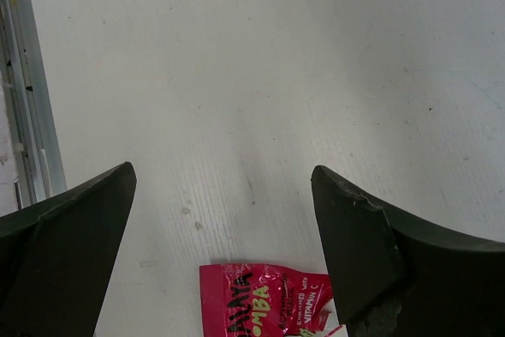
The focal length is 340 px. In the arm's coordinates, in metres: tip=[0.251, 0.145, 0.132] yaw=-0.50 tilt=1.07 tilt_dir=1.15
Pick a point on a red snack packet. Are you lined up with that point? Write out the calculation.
Red snack packet: pixel (250, 300)
Where the gripper would land if it went straight down: (250, 184)
Error right in the picture ~ 0.001 m
Error up in the picture ~ -0.083 m
Picture right, in the arm's axes = (cos(yaw), sin(yaw)) = (cos(-0.50), sin(-0.50)) = (0.878, -0.479)
Picture up, in the arm's axes = (-sin(yaw), cos(yaw)) = (0.479, 0.878)
Move = error right * picture right + error up * picture up = 0.001 * (0.878, -0.479) + (-0.083) * (0.479, 0.878) = (-0.039, -0.073) m
Target = tip + move = (0.251, 0.145) + (-0.039, -0.073) = (0.212, 0.072) m
Distance to move = sqrt((-0.039)**2 + (-0.073)**2) = 0.083 m
Lined up (within 0.02 m)? 0.083 >= 0.02, so no
